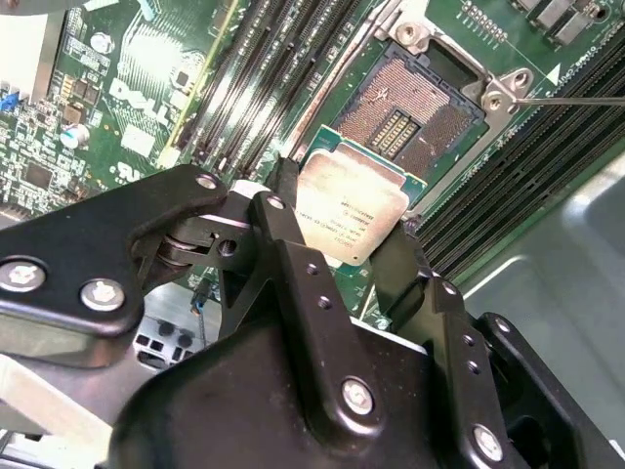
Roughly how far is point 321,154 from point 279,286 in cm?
6.6

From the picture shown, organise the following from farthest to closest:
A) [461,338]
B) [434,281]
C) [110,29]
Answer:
[110,29] → [434,281] → [461,338]

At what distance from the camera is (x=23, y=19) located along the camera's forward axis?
0.466ft

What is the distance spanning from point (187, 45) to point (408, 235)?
0.11m

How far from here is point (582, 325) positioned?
15.5 cm

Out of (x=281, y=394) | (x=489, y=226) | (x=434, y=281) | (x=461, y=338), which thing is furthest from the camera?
(x=489, y=226)

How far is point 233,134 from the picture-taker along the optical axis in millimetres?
170

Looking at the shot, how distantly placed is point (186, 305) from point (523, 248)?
0.21 m

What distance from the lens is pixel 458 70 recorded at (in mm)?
154

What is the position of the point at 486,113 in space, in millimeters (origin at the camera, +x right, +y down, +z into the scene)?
(75, -50, 163)

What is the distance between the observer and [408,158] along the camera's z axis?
0.18m

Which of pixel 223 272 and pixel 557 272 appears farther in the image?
pixel 557 272

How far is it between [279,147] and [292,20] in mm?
52

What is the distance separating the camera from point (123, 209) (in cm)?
7.9

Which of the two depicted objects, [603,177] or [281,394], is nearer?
[281,394]

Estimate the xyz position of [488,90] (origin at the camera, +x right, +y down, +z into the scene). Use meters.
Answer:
(0.071, -0.057, 0.154)

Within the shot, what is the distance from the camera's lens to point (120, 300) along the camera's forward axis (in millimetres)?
61

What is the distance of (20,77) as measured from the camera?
0.507 feet

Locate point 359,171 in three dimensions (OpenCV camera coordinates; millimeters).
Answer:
(17, -22, 137)

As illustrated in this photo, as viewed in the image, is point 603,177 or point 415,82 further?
point 603,177

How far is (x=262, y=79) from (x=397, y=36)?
55 millimetres

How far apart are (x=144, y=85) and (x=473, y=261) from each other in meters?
0.18

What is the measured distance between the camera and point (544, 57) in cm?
15.1
